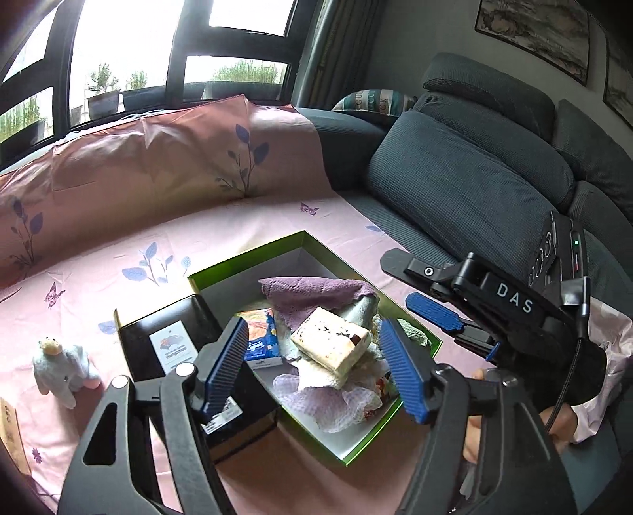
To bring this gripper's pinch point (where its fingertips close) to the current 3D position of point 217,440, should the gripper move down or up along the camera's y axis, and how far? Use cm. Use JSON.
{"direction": "down", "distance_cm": 8.1}

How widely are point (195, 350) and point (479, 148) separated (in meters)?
0.885

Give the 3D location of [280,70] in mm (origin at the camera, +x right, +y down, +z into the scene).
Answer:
(-215, -1110, 1098)

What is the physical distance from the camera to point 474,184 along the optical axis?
579 mm

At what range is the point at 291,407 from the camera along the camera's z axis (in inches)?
8.21

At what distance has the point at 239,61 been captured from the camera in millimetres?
915

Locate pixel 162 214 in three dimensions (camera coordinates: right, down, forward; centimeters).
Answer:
(-34.0, -9.8, 44.9)

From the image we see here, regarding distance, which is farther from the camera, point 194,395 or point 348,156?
point 348,156

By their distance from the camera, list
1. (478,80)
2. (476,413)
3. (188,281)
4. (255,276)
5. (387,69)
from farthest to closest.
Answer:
1. (387,69)
2. (478,80)
3. (255,276)
4. (188,281)
5. (476,413)

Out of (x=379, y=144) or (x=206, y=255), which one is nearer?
(x=206, y=255)

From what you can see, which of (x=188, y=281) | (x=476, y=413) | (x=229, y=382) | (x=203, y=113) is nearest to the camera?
(x=476, y=413)

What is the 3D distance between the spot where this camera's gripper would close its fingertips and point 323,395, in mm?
133

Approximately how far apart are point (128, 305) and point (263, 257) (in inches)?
9.21

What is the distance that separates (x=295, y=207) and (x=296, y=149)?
168 millimetres

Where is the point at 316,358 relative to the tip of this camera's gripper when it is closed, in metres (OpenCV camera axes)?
(-0.001, 0.065, 0.100)

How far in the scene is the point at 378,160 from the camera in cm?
75.9

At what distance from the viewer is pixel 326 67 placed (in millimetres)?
929

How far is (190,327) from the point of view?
0.172 meters

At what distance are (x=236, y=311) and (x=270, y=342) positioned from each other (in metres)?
0.086

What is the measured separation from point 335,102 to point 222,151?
88.0 centimetres

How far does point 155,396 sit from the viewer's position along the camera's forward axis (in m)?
0.063

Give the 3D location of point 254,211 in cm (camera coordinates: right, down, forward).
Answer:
(-14.2, -10.8, 53.3)

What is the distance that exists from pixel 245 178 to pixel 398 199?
0.456m

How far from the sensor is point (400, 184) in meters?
0.697

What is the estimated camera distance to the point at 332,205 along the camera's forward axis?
0.654 metres

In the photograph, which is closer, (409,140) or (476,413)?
(476,413)

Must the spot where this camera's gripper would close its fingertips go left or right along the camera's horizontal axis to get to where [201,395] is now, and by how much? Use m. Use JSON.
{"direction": "left", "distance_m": 0.039}
